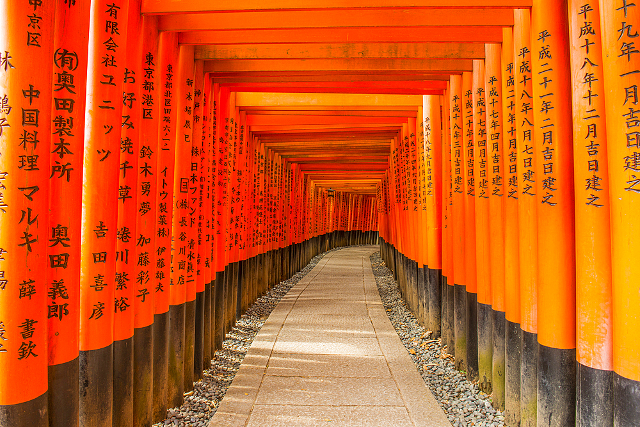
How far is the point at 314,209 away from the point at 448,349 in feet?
46.2

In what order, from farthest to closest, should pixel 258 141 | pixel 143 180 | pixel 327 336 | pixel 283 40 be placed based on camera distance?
pixel 258 141, pixel 327 336, pixel 283 40, pixel 143 180

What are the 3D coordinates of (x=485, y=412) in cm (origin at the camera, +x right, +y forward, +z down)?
(153, 353, 184)

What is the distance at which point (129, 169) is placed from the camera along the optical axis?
2928 mm

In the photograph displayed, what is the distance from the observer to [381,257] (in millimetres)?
17781

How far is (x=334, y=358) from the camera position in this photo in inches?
191

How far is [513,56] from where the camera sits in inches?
132

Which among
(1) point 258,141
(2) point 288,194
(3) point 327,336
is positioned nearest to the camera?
(3) point 327,336

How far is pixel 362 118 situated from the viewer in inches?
292

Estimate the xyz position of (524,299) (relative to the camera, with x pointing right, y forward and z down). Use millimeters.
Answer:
(1592, 2971, 668)

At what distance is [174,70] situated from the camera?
369 centimetres

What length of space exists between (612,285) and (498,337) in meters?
1.67

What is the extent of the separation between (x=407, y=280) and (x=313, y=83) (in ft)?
16.5

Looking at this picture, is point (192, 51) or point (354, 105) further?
point (354, 105)

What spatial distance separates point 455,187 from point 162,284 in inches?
140

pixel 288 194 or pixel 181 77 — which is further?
pixel 288 194

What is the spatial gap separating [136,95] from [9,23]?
3.78 feet

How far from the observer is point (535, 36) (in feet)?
9.18

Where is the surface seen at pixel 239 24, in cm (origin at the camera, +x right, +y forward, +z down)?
(-75, 355, -176)

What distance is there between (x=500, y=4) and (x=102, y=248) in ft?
11.2

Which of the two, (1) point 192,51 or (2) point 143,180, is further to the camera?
(1) point 192,51

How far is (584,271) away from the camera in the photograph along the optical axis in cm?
228

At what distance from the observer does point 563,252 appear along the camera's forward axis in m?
2.56
